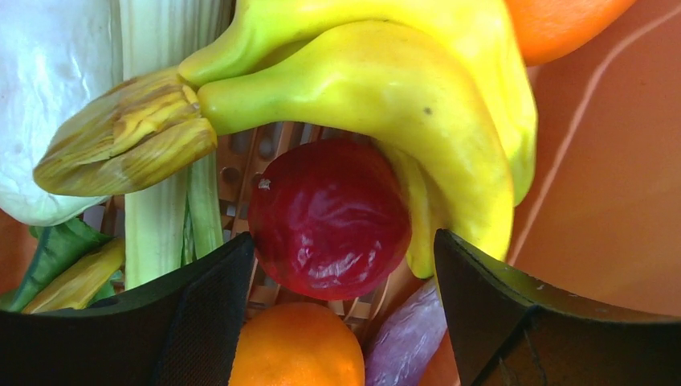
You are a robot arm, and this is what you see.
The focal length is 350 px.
Question: Do you think the red fruit located at 329,225 or the green leaf located at 69,239 is closer to the camera? Reply in plain English.
Answer: The red fruit is closer to the camera.

Question: What's the grasp width for the red fruit located at 329,225? [cm] Reply in plain English.
Answer: roughly 6.0 cm

Question: Give an estimate of the distance between the green leaf located at 69,239 and the red fruit located at 329,225. [cm] Reply in plain English.
Answer: It's about 12.6 cm.

